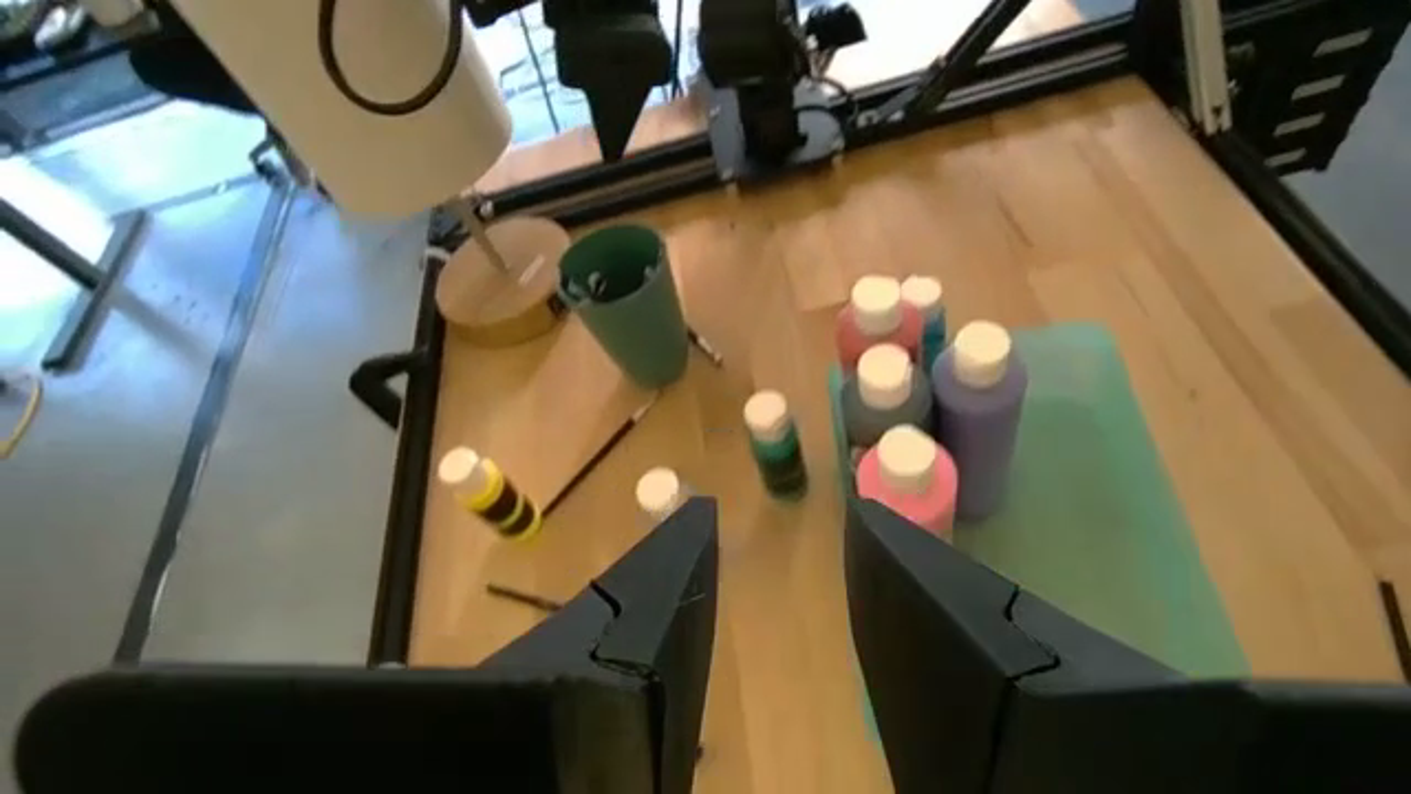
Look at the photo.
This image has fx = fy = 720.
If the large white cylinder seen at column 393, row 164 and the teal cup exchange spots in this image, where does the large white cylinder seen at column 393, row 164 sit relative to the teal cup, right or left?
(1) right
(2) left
1
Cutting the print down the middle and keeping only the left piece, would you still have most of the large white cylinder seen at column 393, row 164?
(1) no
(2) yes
2
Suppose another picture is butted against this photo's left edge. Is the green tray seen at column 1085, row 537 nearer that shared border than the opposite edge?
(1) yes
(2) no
2
